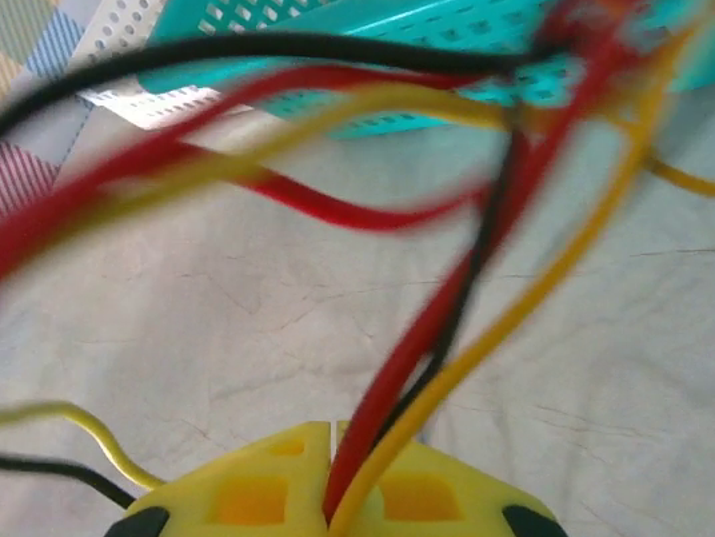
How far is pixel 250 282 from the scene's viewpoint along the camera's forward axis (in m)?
0.298

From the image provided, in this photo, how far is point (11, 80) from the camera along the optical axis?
1.906 feet

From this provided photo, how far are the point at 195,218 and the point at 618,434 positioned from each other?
11.31 inches

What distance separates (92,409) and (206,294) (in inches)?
4.64

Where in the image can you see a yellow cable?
(448, 380)

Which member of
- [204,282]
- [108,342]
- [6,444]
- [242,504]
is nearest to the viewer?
[242,504]

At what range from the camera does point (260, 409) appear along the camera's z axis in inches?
10.02

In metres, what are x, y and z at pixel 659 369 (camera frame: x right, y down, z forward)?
(0.092, 0.031, 0.166)

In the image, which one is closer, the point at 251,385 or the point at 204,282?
the point at 251,385

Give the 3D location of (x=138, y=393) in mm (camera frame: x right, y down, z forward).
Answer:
(-137, 78, 319)

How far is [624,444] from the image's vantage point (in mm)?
164

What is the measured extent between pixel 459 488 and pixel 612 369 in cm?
12.6

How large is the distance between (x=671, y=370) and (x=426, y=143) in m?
0.146

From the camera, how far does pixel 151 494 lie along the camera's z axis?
0.220 feet

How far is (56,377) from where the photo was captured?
388 mm

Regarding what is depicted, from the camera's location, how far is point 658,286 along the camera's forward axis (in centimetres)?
17.6

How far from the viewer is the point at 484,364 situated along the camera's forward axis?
0.199 m

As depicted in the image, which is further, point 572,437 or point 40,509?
point 40,509
